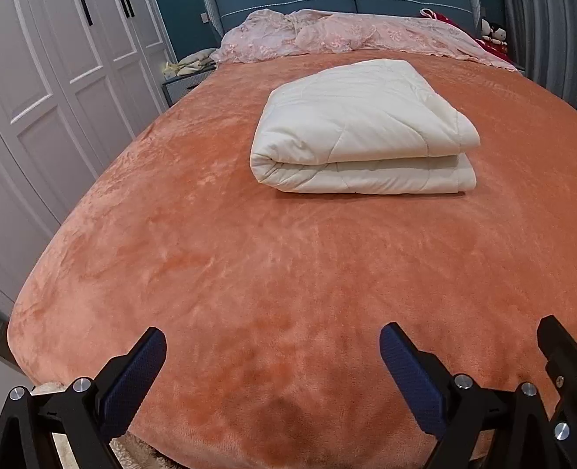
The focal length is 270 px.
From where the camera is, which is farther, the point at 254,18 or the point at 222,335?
the point at 254,18

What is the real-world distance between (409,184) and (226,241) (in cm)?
20.7

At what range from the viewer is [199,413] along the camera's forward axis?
15.9 cm

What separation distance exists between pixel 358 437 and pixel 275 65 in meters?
1.22

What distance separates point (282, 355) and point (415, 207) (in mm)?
204

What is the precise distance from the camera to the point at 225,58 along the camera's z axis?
1.28 metres

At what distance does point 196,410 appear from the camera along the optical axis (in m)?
0.16

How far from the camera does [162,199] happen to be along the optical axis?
363 millimetres

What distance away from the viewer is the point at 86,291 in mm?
256

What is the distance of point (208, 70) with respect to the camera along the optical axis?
150.7cm

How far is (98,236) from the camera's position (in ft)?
1.08

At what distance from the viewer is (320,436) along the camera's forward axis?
0.14 m

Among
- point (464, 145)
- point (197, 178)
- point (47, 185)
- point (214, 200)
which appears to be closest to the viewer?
point (464, 145)

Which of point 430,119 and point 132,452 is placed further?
point 430,119

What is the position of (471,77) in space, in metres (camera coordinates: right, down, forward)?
(0.693, -0.592, 0.708)

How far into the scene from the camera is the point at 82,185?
0.98 m

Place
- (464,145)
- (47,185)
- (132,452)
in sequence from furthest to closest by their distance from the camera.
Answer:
(47,185), (464,145), (132,452)

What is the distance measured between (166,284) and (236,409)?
143 mm

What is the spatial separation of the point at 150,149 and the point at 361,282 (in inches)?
20.72

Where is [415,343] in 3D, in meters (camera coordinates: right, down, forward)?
(0.095, 0.078, 0.171)

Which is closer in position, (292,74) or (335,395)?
(335,395)

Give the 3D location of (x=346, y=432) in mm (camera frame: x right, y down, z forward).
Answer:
(41, 129, 140)

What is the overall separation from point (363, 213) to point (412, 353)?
20.6 centimetres
